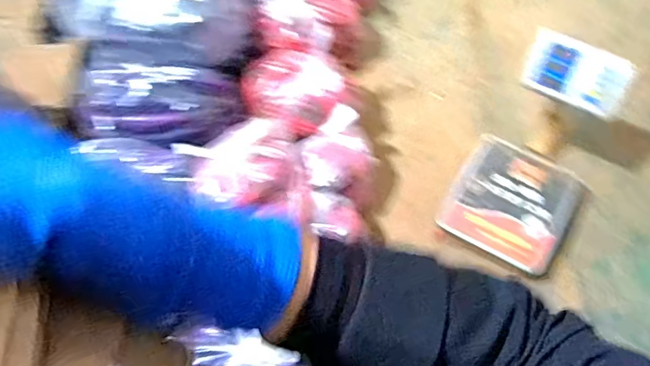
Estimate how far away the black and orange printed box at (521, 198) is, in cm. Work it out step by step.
Endpoints: (456, 177), (567, 234)
Real size ≈ 33.7 cm
Size in the image = √((567 - 456)² + (234 - 177)²) = 125 px
Focal length ≈ 500 px
Depth = focal length · real size / size in the image = 500 · 33.7 / 125 = 134.8 cm
